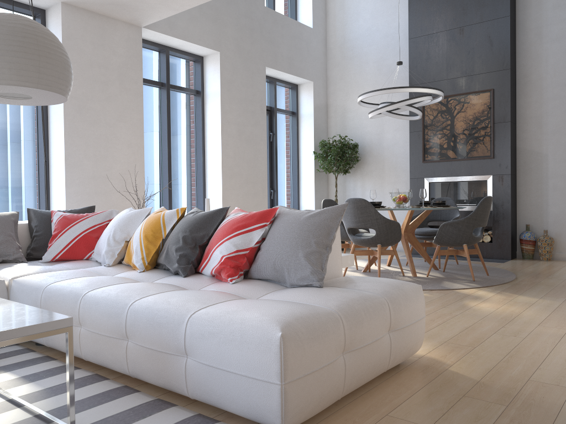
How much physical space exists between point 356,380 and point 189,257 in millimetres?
1257

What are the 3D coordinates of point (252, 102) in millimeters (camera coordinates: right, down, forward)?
(-468, -1666, 7482)

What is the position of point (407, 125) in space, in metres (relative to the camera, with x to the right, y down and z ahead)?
(2.07, -1.43, 8.13)

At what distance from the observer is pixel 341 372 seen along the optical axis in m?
1.97

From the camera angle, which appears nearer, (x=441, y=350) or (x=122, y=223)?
(x=441, y=350)

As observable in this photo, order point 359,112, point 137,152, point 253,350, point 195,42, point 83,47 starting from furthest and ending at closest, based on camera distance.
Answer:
point 359,112 > point 195,42 > point 137,152 > point 83,47 > point 253,350

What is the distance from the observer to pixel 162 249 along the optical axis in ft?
10.4

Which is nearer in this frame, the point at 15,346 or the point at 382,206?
the point at 15,346

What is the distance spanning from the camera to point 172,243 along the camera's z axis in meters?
3.00

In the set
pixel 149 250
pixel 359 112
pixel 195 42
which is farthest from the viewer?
pixel 359 112

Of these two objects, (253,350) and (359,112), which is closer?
(253,350)

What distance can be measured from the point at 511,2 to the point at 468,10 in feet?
1.85

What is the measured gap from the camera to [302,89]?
890cm

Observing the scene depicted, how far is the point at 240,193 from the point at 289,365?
568 cm

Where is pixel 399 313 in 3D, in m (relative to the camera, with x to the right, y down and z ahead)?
(0.57, 0.50, 2.39)

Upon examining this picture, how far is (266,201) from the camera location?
7.75 m

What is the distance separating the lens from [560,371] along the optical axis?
2434 mm

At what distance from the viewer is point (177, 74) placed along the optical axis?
6947 mm

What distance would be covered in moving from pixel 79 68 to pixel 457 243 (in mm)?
4479

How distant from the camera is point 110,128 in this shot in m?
5.60

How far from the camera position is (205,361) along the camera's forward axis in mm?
1905

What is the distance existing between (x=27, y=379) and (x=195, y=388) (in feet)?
3.27

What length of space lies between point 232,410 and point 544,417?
1.22 meters
